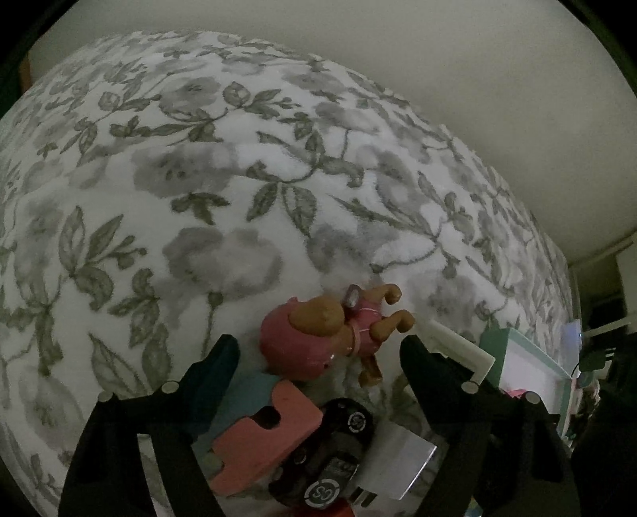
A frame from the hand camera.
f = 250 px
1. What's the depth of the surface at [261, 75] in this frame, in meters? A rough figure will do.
I'd say 0.20 m.
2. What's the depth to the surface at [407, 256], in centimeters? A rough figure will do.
16 cm, roughly.
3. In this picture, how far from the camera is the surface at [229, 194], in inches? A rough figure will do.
It's about 6 in away.
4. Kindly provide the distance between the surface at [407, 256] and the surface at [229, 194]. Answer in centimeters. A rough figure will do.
~12 cm
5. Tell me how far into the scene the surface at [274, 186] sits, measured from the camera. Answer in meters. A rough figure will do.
Looks like 0.15 m.
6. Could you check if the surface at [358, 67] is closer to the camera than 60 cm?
Yes
